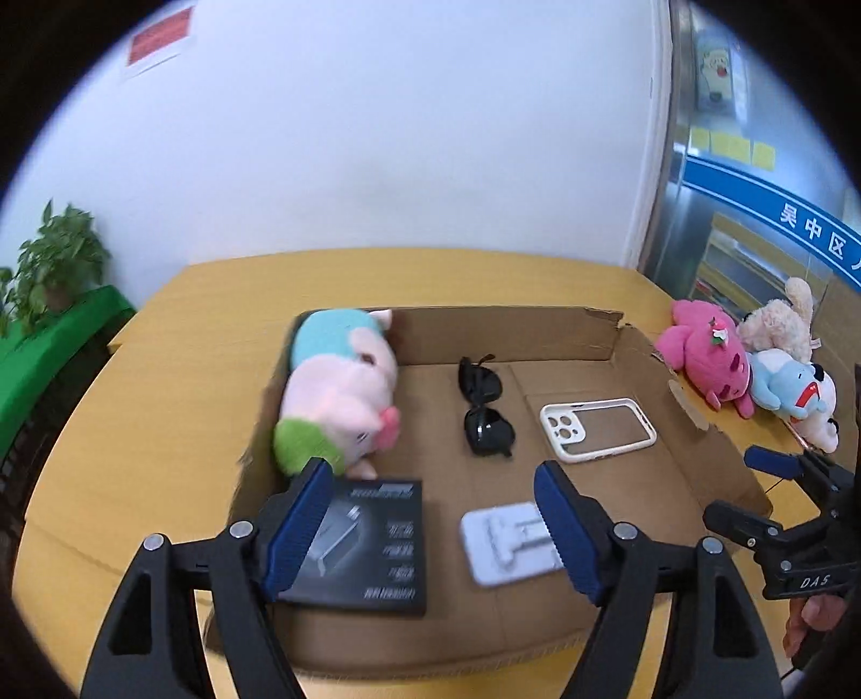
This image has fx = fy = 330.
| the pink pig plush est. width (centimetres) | 9 |
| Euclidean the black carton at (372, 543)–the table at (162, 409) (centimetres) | 34 |
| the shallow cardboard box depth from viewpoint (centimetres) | 42 |
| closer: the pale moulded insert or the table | pale moulded insert |
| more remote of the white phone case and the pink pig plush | white phone case |
